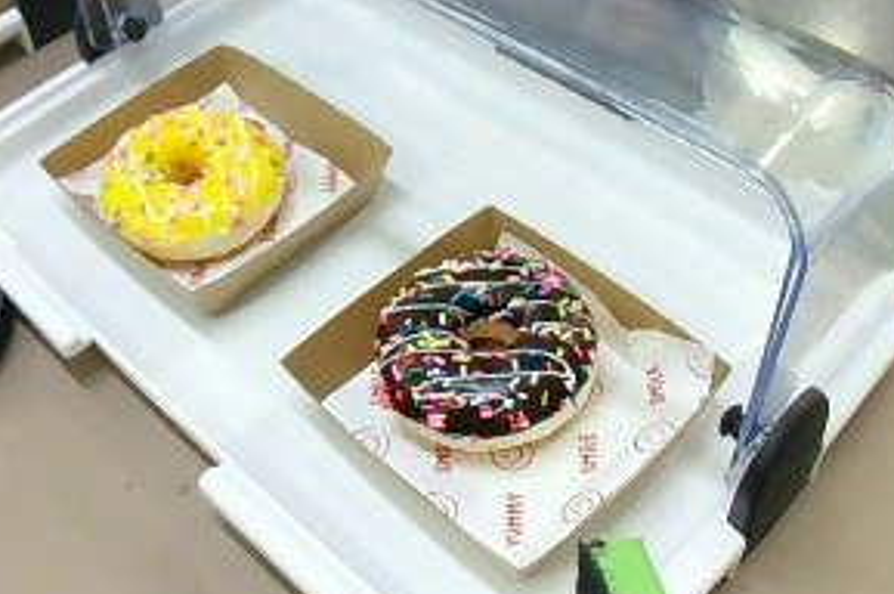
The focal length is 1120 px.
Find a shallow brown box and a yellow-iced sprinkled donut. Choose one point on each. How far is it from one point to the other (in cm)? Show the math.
Shallow brown box: pixel (320, 125), depth ≈ 58.9 cm
Yellow-iced sprinkled donut: pixel (196, 180), depth ≈ 55.8 cm
Difference in the image plane ≈ 6.9 cm
Depth difference = 58.9 − 55.8 = 3.1 cm
Total distance = √(difference in the image plane² + depth difference²) = √(6.9² + 3.1²) = 7.6 cm
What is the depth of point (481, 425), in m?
0.443
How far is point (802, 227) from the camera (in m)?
0.312
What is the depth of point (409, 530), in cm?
44.1
